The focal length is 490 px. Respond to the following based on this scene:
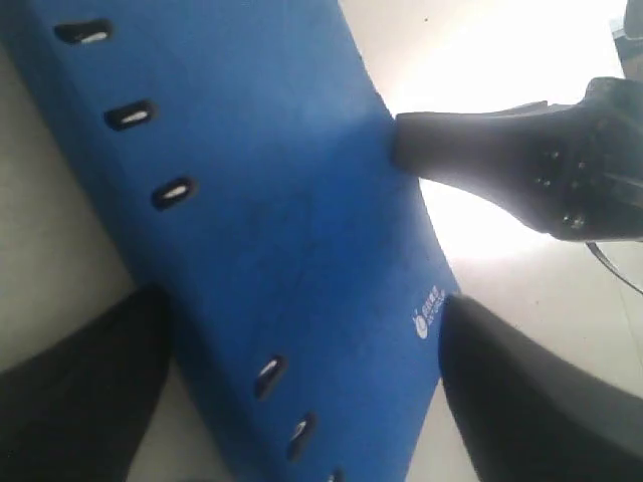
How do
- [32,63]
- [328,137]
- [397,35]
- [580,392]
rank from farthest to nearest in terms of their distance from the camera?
1. [397,35]
2. [328,137]
3. [32,63]
4. [580,392]

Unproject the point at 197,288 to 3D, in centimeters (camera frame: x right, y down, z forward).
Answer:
(-2.8, 1.6, 11.2)

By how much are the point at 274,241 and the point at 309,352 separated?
3.2 centimetres

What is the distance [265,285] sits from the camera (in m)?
0.13

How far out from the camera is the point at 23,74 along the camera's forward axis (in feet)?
0.37

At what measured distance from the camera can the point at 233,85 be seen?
0.454 feet

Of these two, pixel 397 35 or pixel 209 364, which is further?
pixel 397 35

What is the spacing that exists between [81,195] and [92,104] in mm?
28

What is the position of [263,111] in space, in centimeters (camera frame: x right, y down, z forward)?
(-1.7, -3.2, 14.7)

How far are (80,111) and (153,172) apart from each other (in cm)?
1.9

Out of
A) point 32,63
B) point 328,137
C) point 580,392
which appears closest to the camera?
point 580,392

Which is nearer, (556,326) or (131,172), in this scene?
(131,172)

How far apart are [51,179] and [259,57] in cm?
6.9

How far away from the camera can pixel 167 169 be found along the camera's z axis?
0.11 meters

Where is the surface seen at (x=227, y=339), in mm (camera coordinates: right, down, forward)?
(-21, 28, 115)

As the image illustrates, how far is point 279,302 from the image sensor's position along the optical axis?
13.2cm

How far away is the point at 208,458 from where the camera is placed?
131 mm

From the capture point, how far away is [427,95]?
0.962 feet

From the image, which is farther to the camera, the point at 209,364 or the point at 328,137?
the point at 328,137

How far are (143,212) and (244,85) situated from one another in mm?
54

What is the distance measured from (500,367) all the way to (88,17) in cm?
11.0

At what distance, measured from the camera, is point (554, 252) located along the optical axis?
0.41 m

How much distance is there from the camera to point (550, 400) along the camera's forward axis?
7.6 centimetres
